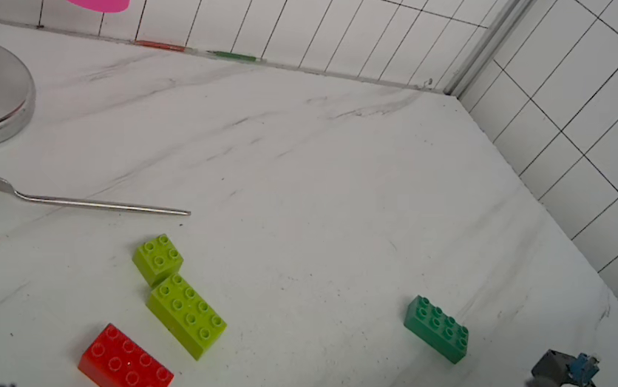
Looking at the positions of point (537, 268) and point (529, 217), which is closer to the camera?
point (537, 268)

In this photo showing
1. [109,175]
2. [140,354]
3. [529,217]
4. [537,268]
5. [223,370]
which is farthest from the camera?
[529,217]

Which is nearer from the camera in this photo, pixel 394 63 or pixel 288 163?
pixel 288 163

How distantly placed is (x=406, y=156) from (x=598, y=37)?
15.03 inches

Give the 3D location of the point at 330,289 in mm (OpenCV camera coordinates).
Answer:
(20, 91, 545)

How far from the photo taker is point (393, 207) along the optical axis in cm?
68.6

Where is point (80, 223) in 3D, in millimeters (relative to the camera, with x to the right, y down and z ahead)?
(-208, 25, 438)

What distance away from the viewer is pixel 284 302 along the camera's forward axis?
0.504 metres

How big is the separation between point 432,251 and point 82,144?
1.444 ft

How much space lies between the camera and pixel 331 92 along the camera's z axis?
0.795m

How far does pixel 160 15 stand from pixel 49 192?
0.334m

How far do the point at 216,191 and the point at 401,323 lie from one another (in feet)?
0.777

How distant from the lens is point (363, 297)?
56.0cm

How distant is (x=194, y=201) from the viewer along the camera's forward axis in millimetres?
522

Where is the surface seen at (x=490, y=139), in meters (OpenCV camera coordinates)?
(0.350, -0.106, 1.017)

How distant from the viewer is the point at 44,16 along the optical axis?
599 mm

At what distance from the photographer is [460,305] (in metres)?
0.632

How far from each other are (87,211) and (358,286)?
29.2 cm

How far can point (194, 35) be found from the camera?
0.720 metres

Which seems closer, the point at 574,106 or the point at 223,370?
the point at 223,370

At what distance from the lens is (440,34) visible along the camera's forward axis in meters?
0.930

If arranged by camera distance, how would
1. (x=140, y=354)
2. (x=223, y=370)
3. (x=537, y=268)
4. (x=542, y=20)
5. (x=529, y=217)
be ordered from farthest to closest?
(x=542, y=20), (x=529, y=217), (x=537, y=268), (x=223, y=370), (x=140, y=354)

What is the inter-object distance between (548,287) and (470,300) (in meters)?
0.167
